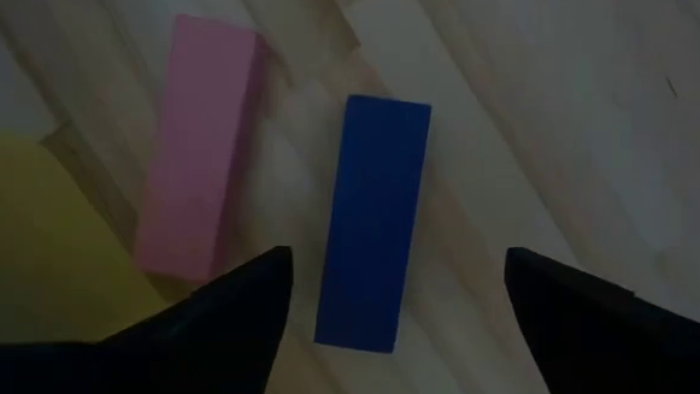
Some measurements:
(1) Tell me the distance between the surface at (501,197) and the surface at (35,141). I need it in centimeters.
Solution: 15.5 centimeters
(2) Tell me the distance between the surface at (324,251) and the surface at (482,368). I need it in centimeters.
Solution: 6.8 centimeters
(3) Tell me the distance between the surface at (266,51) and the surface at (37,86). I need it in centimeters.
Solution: 7.6 centimeters
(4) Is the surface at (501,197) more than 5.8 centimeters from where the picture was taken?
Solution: yes
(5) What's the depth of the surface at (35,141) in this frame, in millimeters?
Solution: 131 millimeters
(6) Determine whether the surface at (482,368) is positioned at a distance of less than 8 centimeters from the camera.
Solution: no
